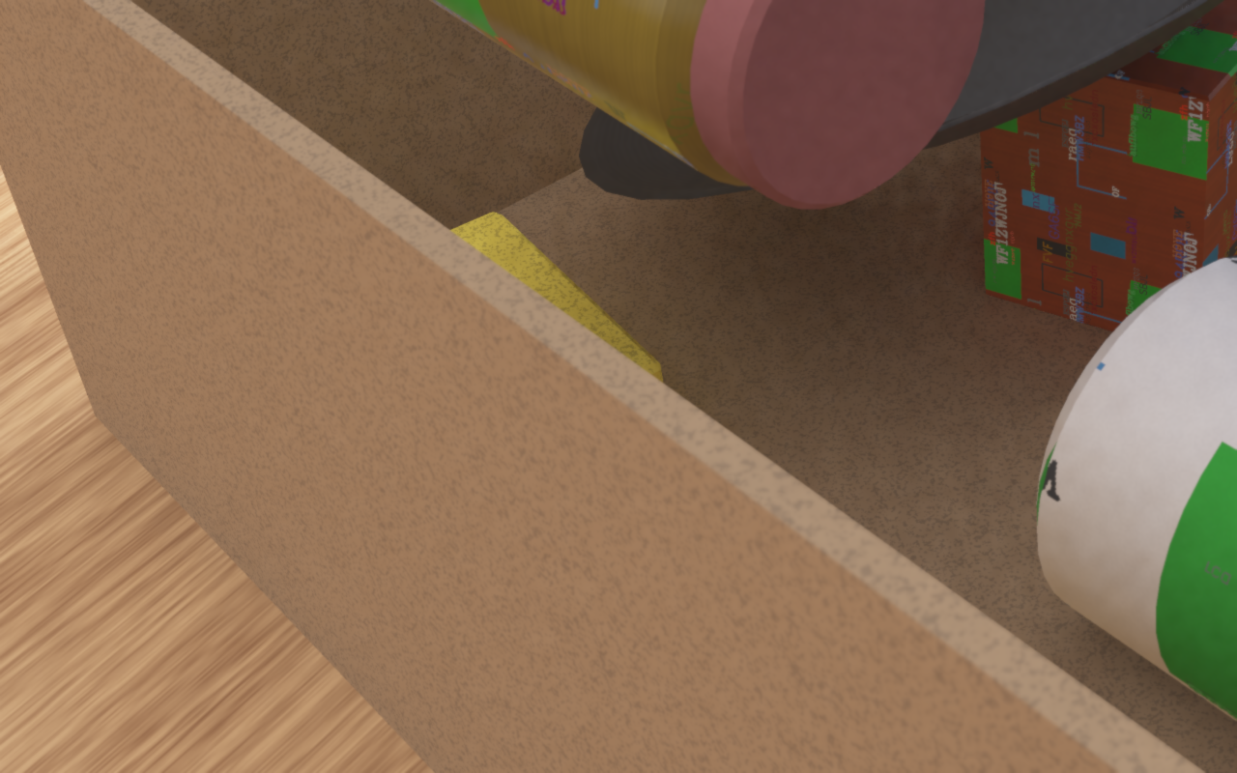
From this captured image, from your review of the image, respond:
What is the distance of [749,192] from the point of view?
0.628 metres

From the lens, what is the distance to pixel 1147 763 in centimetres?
23.0

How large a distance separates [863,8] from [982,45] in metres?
0.125

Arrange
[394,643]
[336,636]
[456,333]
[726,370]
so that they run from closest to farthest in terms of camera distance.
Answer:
[456,333] → [394,643] → [336,636] → [726,370]

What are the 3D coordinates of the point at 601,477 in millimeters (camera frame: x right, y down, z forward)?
(-2, 13, 310)

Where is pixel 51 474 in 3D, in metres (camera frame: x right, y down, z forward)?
(-0.154, 0.024, 0.573)

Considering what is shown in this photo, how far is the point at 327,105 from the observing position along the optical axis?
584 mm

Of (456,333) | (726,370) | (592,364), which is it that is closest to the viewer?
(592,364)

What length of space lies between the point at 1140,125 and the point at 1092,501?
0.418 feet

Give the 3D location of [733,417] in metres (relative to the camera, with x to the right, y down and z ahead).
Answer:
(0.030, 0.008, 0.547)

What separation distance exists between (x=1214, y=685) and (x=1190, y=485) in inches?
1.62

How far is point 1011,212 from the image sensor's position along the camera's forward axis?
55.0 cm

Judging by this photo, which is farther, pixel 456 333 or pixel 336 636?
pixel 336 636

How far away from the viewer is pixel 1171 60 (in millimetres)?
507

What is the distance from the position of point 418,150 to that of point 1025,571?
0.223 metres

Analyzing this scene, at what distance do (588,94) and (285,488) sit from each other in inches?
4.29

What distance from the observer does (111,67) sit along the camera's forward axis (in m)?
0.416

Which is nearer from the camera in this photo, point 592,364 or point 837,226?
point 592,364

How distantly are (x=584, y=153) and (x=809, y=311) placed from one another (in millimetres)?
81

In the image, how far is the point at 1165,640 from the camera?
0.416m

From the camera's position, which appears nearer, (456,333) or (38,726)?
(456,333)

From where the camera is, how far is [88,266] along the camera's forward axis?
512 millimetres

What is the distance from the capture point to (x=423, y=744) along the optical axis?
0.466m
